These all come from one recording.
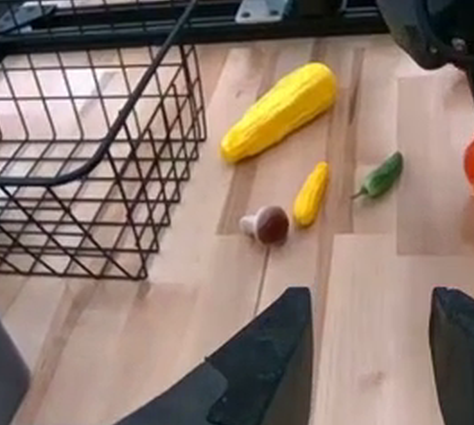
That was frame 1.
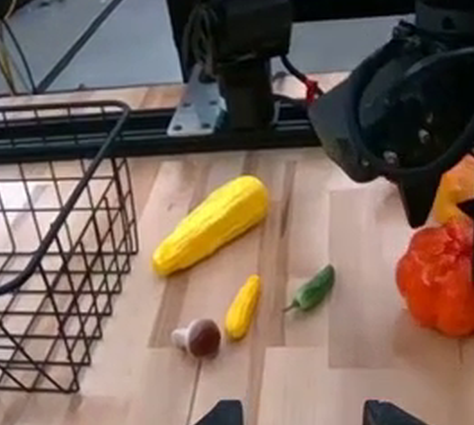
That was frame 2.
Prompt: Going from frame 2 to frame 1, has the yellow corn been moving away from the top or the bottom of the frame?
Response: the bottom

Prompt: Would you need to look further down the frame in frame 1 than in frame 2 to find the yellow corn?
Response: no

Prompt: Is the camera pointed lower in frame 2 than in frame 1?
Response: no

